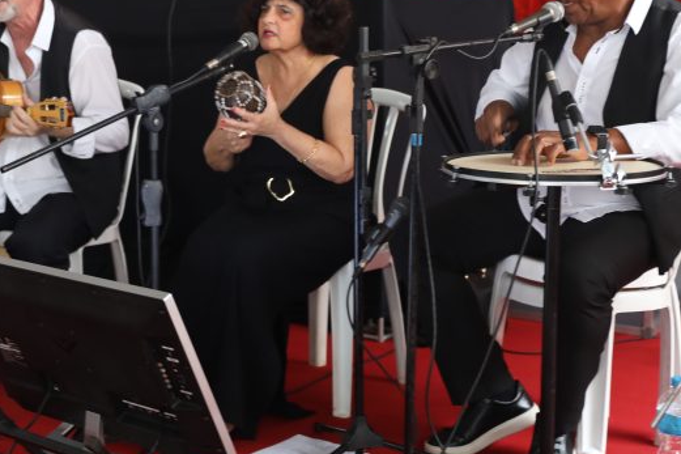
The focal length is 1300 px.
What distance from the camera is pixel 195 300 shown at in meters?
3.75

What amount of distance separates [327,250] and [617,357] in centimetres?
137

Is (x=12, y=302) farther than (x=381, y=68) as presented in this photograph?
No

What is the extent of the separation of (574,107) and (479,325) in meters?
0.95

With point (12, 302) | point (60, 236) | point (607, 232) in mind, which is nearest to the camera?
point (12, 302)

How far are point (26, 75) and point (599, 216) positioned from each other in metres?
1.91

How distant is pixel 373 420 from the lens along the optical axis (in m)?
3.89

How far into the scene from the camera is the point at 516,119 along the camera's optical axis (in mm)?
3563

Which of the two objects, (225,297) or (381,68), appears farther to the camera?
(381,68)

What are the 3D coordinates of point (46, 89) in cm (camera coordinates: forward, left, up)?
(408, 94, 44)

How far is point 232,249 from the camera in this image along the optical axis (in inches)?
145

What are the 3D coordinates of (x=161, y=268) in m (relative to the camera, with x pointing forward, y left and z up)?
(4.95, 0.68, -0.16)

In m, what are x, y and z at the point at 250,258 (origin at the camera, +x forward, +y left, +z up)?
(3.66, 0.25, -0.09)

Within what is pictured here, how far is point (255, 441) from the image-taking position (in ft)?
12.1

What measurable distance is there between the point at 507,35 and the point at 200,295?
129cm

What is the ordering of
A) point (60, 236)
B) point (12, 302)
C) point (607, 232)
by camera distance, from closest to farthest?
1. point (12, 302)
2. point (607, 232)
3. point (60, 236)

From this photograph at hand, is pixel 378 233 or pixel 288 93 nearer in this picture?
pixel 378 233

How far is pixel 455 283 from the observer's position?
353 cm

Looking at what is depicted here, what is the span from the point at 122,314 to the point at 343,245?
1286mm

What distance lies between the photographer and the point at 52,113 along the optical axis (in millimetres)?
3933

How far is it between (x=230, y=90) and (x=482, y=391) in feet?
3.50

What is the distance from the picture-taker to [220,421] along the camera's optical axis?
107 inches

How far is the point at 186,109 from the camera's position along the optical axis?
4715mm
